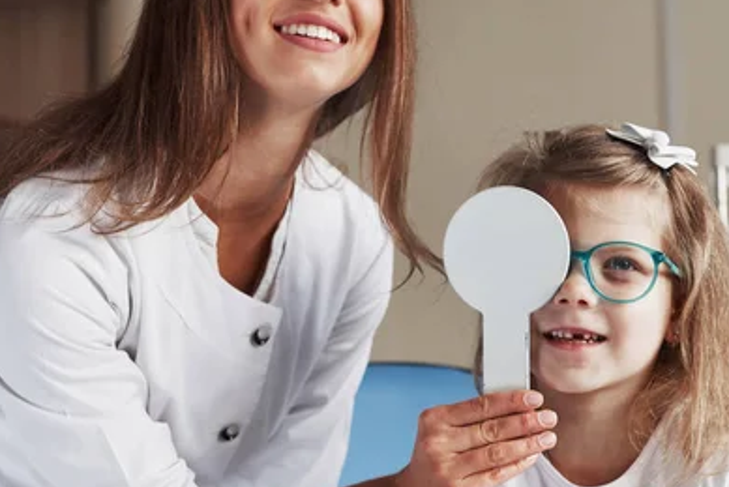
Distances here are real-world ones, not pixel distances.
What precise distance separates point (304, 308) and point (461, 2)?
100 inches

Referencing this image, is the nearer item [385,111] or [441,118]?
[385,111]

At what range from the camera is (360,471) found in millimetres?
1740

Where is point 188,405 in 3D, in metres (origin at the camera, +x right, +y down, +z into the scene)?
(-0.17, 0.16, 1.43)

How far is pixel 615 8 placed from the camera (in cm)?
378

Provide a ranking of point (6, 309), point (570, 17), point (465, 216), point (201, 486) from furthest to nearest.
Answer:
1. point (570, 17)
2. point (201, 486)
3. point (6, 309)
4. point (465, 216)

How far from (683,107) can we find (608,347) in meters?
2.54

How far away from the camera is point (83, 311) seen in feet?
4.22

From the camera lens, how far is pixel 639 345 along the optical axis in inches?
48.6

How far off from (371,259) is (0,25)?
3.46m

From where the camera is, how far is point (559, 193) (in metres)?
1.27

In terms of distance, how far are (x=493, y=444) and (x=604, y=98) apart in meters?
2.79

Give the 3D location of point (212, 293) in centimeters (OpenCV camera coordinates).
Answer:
(-15, 5, 142)

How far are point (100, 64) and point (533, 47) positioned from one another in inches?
64.0

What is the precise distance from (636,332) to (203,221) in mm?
439

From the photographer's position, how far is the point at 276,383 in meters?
1.55

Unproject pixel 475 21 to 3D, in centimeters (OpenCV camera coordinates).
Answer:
(30, -61, 392)

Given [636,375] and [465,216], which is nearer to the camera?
[465,216]

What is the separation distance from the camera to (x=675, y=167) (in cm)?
130

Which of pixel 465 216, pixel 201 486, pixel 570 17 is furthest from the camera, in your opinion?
pixel 570 17

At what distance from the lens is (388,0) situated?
1.37m

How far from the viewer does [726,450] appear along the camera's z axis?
1247 millimetres

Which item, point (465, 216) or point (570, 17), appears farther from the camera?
point (570, 17)
